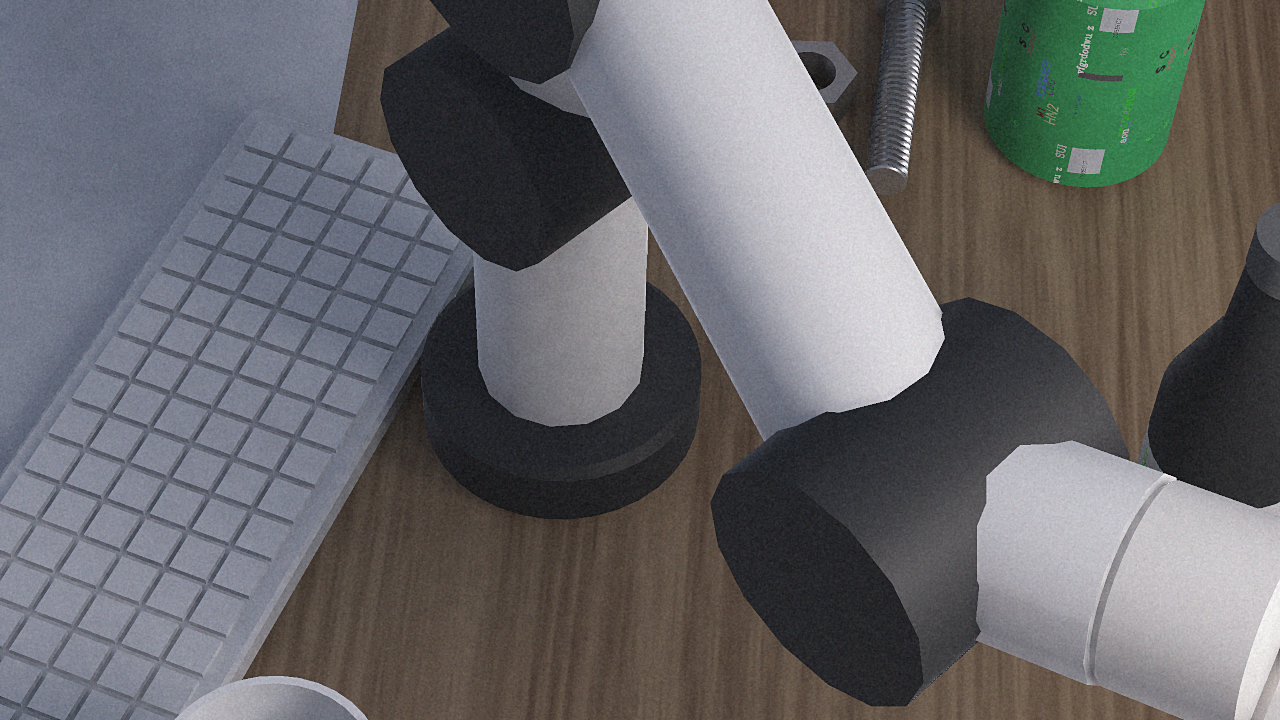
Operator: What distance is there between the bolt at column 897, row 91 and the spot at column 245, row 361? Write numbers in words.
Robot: Thirty-two centimetres.
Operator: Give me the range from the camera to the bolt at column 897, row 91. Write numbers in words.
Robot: One hundred sixteen centimetres.
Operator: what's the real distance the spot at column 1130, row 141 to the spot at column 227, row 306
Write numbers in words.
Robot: Forty centimetres.
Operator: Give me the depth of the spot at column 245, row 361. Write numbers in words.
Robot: One hundred eight centimetres.
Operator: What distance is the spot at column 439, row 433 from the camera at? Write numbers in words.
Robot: One hundred four centimetres.
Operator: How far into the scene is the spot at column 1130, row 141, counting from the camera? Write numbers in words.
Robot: One hundred fourteen centimetres.
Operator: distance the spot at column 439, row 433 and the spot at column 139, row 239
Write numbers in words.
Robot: Nineteen centimetres.
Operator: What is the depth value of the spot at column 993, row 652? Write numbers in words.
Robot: One hundred two centimetres.
